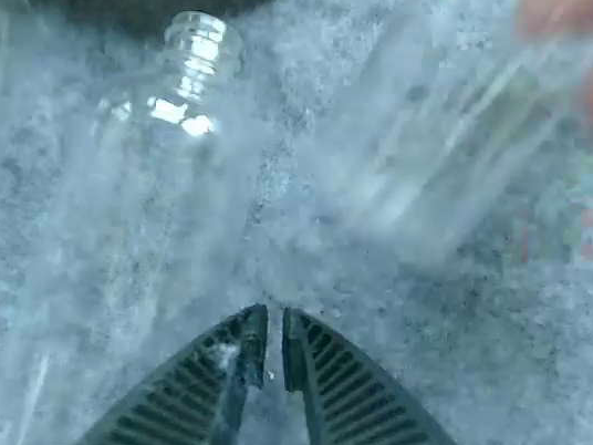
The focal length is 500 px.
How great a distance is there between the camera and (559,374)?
0.13 m

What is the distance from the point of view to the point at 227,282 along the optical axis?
13.5 cm

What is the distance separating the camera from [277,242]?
5.38 inches

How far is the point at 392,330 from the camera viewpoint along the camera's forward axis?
0.441 ft

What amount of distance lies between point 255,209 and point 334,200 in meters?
0.02

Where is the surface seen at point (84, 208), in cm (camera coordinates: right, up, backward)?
(-5.7, 0.4, -13.6)

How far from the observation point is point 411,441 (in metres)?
0.08

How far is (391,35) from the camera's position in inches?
5.76

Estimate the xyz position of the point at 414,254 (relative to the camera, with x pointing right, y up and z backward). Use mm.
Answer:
(33, -9, -138)

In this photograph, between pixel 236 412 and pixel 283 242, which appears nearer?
pixel 236 412

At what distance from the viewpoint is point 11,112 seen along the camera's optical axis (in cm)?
13.9

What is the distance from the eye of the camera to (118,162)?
0.14 meters

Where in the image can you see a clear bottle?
[451, 137]

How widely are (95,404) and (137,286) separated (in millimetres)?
31

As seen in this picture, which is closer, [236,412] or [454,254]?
[236,412]

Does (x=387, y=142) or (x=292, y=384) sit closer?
(x=292, y=384)

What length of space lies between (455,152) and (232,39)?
7.1 centimetres
